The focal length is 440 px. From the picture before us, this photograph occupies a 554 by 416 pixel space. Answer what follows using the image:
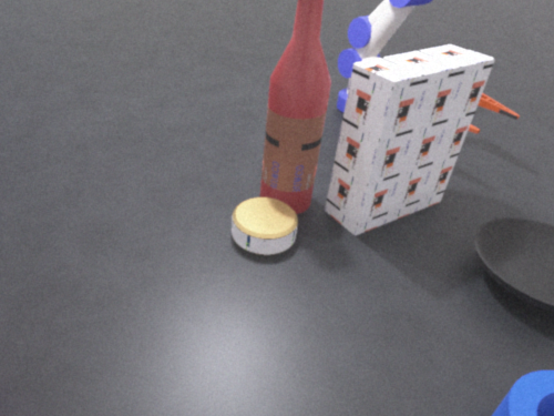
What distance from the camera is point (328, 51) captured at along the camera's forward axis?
1257 millimetres

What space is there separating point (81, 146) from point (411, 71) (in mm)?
543

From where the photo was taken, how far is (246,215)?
0.570 metres

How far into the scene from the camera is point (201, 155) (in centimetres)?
74.6

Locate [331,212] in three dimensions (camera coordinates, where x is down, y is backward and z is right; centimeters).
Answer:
(0.4, -64.1, 7.5)

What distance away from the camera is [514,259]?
60.5 centimetres

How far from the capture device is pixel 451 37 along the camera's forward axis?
1.447 meters

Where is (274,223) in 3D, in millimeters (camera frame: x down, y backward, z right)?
(18, -563, -5)

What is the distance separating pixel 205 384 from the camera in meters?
0.416

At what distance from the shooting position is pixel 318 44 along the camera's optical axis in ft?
1.708

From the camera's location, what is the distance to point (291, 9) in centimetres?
164.2

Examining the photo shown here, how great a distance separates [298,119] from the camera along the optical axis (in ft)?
1.796

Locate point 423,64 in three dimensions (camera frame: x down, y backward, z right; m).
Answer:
(-0.168, -0.533, 0.168)
